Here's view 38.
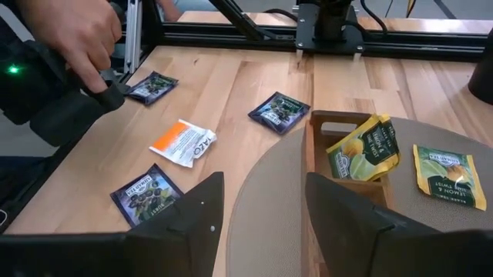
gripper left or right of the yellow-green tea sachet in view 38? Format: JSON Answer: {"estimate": "left"}
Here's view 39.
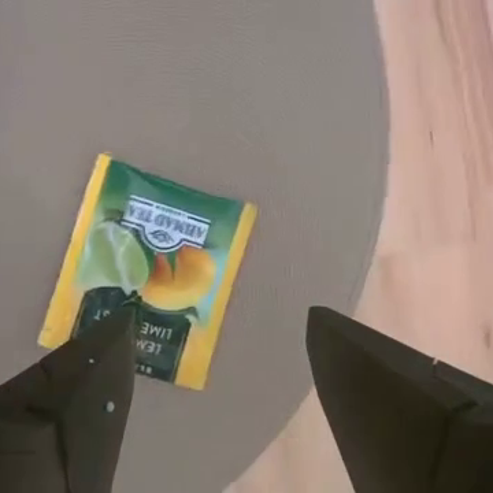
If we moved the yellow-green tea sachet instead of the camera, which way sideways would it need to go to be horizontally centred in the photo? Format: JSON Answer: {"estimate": "right"}
